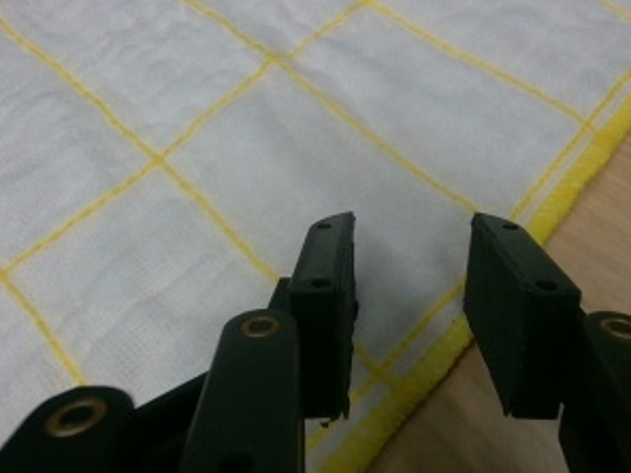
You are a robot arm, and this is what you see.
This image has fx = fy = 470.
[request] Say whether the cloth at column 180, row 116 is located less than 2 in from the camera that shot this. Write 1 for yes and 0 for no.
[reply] 0
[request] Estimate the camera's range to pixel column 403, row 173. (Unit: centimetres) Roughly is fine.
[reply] 13 cm
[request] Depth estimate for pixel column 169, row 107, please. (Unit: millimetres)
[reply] 146 mm
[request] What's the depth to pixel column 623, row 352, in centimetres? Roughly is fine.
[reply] 6 cm
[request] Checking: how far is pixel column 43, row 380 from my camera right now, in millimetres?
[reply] 112 mm
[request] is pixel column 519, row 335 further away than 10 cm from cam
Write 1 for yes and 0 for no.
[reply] 0
